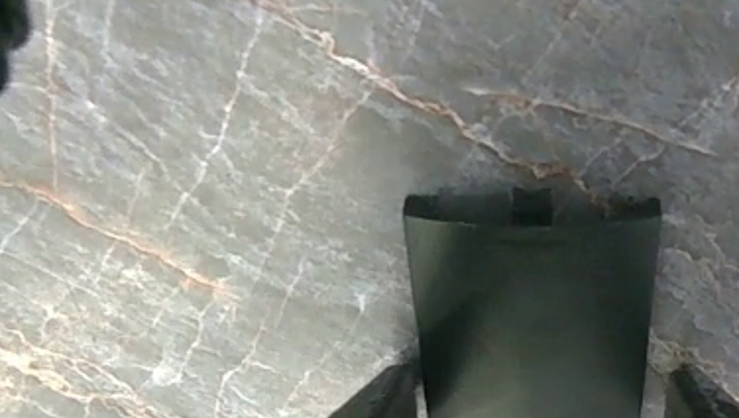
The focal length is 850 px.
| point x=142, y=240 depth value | 0.144 m |
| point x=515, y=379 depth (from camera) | 0.137 m |
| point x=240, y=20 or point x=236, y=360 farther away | Point x=236, y=360 |
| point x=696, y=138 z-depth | 0.116 m |
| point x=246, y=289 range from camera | 0.146 m |
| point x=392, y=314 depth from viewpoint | 0.144 m |
